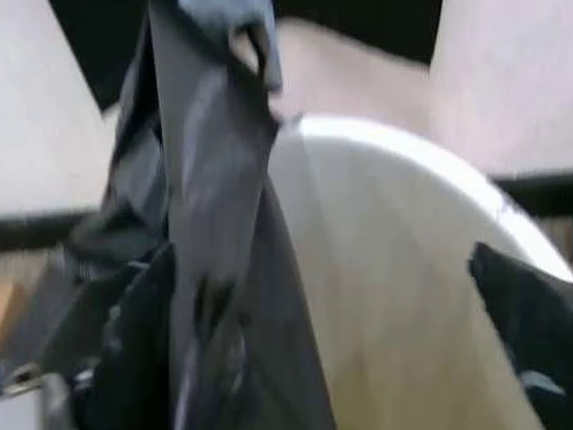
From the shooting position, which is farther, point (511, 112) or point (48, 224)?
point (48, 224)

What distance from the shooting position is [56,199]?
53.8cm

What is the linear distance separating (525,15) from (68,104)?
0.439 meters

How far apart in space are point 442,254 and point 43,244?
0.542 meters

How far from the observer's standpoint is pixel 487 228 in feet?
0.694

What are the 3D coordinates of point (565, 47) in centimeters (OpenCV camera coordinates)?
(24.3, -10.9, 38.8)

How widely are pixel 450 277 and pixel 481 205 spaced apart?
42 millimetres

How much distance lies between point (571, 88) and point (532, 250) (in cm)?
28.4

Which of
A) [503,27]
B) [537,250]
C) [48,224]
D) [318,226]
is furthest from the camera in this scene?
[48,224]

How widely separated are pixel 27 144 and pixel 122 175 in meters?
0.348

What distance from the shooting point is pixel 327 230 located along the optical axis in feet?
0.902

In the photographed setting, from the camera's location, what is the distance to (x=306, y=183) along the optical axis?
0.261m

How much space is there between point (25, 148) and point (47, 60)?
0.109 metres

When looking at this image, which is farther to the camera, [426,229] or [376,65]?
[376,65]

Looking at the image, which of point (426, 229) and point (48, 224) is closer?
point (426, 229)

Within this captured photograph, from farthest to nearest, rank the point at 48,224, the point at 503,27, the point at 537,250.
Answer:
the point at 48,224, the point at 503,27, the point at 537,250

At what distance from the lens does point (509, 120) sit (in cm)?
43.4

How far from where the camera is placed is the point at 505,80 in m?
0.410

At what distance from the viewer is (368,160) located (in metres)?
0.245

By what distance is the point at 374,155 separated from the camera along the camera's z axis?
0.793 ft

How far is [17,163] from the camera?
50.7cm

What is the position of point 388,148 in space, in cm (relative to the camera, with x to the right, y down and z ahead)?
(5.5, -2.6, 23.7)

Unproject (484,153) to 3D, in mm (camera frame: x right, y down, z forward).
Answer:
(206, -47, 460)
